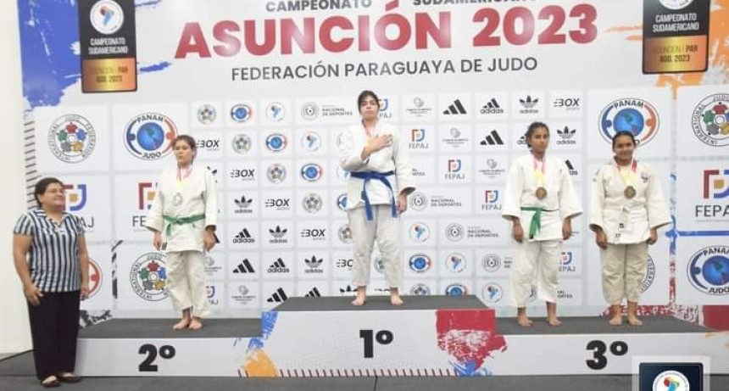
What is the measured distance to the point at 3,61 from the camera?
481 cm

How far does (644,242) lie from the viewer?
357 centimetres

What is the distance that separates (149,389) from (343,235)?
202 centimetres

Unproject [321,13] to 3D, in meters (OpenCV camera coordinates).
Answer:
(-0.38, -1.63, 4.55)

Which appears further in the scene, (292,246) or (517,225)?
(292,246)

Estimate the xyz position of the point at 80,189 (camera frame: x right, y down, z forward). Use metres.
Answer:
(-2.66, -0.06, 4.75)

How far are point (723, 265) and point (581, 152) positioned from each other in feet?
5.08

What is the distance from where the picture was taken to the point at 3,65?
15.8 ft

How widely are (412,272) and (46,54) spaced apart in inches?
154

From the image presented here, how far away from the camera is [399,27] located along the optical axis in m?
4.50

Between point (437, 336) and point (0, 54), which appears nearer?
point (437, 336)

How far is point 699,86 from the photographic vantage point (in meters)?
4.31

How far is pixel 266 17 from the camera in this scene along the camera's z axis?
4.58m

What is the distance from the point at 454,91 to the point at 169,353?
10.1 feet

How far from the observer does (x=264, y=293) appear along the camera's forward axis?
466 centimetres

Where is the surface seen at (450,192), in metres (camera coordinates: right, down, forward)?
(0.76, -0.02, 4.51)

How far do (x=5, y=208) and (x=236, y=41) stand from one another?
109 inches

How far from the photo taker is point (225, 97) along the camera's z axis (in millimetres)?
4633

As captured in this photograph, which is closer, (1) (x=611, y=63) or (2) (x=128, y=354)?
(2) (x=128, y=354)

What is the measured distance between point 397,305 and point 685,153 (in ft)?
9.40

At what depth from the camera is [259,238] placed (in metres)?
4.66
